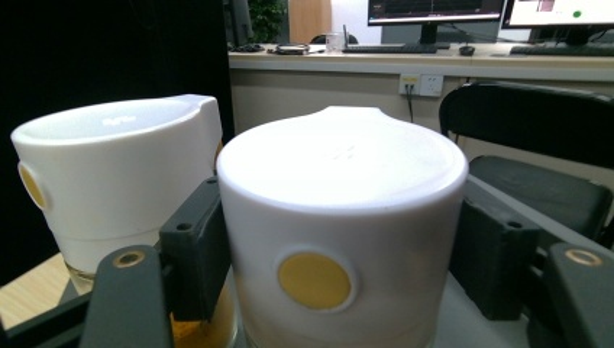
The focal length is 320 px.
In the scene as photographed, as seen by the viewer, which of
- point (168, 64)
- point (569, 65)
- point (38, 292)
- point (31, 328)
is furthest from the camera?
point (168, 64)

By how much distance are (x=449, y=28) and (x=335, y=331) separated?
6.422ft

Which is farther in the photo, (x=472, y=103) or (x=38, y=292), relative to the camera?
(x=472, y=103)

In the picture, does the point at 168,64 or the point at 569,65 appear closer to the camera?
the point at 569,65

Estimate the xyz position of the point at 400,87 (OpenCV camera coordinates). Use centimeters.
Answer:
(41.0, -37.4, 136.5)

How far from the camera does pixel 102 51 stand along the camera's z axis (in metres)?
1.300

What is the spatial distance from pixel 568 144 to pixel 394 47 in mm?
985

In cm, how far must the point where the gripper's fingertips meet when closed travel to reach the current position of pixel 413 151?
4.1

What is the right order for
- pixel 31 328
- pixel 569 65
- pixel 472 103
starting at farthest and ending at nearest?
pixel 569 65 → pixel 472 103 → pixel 31 328

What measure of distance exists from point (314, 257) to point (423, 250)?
2.3 centimetres

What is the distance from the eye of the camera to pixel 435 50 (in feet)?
4.635

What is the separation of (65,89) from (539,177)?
1.754m

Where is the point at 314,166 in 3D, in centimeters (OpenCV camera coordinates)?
(0.2, -0.2, 7.2)

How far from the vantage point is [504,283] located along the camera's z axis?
0.234 feet

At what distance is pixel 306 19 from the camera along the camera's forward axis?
3.482 meters

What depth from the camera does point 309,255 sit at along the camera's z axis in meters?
0.063

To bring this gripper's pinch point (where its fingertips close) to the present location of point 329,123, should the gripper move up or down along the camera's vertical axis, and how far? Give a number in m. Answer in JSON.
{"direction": "up", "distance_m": 0.022}

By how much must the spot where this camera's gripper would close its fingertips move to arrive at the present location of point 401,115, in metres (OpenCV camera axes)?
(0.423, -0.271, 1.307)

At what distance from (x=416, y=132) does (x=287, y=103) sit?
5.236ft

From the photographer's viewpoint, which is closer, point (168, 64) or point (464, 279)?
point (464, 279)

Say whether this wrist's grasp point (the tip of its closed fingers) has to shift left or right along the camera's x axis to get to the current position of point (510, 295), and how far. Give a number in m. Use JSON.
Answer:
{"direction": "right", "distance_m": 0.038}

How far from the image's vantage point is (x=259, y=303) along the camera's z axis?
76 mm

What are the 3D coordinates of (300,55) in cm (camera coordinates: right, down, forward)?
(-2.6, -57.0, 151.9)

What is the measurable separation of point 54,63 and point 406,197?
59.38 inches

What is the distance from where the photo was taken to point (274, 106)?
1.677 meters

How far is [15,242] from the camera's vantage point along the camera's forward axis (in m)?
1.151

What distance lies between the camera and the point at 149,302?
0.179ft
